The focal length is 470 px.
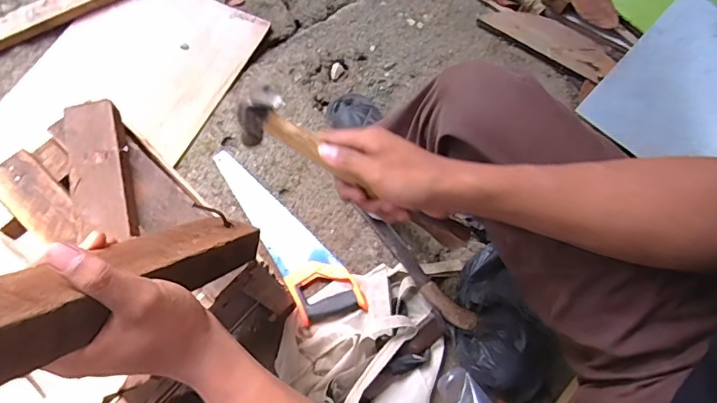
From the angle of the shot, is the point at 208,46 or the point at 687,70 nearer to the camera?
the point at 687,70

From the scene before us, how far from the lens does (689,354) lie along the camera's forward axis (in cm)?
43.9

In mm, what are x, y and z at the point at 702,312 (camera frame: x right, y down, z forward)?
(314, 101, 431)

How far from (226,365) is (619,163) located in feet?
1.15

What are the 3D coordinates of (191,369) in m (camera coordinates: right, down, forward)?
(-0.111, 0.112, 0.314)

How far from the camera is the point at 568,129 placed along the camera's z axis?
44.6cm

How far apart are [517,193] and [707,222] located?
141mm

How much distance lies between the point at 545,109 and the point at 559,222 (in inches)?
4.63

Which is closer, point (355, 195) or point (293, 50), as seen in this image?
point (355, 195)

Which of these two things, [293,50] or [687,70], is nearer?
[687,70]

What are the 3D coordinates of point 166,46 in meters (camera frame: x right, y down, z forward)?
(-0.429, -0.345, 1.057)

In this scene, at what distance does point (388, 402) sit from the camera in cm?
83.0

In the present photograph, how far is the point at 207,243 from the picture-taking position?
39.5 cm

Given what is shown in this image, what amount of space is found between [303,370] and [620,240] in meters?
0.62

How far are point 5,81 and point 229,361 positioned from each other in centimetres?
106.5

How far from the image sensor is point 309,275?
0.91 m

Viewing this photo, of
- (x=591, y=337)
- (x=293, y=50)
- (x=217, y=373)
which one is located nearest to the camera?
(x=217, y=373)

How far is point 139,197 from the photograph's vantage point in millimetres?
558

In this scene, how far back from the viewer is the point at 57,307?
9.98 inches

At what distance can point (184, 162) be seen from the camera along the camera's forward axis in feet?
3.26

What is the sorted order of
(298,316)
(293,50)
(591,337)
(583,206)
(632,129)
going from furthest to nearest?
(293,50) > (632,129) > (298,316) > (591,337) > (583,206)

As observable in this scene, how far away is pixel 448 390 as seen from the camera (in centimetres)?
86.4

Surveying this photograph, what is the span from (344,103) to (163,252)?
691 mm
